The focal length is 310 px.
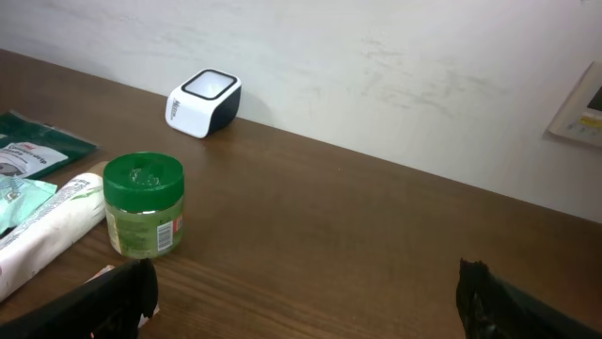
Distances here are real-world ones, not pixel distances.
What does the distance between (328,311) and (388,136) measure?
1.311 feet

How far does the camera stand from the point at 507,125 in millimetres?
546

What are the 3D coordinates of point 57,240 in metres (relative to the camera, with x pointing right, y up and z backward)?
(-0.204, -0.061, -0.257)

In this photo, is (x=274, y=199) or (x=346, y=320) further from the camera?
(x=274, y=199)

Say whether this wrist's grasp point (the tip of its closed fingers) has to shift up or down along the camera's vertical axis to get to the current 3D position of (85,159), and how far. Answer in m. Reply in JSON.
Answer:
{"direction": "up", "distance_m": 0.047}

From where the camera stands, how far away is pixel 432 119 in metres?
0.57

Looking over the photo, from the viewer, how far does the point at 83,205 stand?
0.28 m

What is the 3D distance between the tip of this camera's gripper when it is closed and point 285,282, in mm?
224

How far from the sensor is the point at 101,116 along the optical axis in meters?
0.52

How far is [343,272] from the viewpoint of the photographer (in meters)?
0.33

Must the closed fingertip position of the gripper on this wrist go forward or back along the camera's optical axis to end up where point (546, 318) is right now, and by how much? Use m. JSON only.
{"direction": "back", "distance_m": 0.033}

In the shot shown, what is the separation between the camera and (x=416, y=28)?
50.7 centimetres

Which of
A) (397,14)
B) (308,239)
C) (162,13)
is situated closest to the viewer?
(308,239)

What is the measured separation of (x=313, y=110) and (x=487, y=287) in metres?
0.55

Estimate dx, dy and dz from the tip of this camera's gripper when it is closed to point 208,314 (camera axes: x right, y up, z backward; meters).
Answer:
(-0.076, -0.090, -0.163)

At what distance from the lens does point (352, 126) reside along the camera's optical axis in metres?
0.61

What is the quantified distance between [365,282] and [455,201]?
0.30 m

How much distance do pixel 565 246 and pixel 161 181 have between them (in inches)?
23.98

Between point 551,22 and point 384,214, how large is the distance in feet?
1.29

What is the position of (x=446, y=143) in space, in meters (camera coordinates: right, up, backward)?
(0.284, 0.047, -0.584)

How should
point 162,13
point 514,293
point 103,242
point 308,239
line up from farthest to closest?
point 162,13 > point 308,239 > point 103,242 > point 514,293

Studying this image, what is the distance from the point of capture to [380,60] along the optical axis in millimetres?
541

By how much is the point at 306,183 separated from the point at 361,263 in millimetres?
165

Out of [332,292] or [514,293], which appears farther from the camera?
[332,292]

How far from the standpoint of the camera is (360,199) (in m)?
0.47

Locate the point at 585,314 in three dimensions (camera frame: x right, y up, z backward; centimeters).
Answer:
(34.5, -17.6, -36.5)

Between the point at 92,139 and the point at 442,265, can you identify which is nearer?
the point at 442,265
